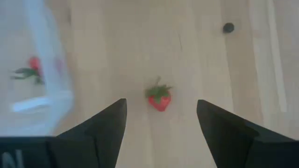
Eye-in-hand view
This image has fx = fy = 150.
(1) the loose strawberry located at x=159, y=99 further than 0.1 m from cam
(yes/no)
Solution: yes
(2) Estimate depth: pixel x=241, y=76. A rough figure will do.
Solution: 0.24 m
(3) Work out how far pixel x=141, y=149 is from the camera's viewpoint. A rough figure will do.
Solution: 0.22 m
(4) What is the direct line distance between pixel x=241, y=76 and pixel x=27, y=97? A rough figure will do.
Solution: 0.32 m
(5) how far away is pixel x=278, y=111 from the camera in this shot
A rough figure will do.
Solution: 0.25 m
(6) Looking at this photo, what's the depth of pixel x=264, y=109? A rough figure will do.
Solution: 0.24 m
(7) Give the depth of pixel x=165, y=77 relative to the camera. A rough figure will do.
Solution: 0.23 m
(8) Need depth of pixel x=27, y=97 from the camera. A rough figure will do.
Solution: 0.21 m
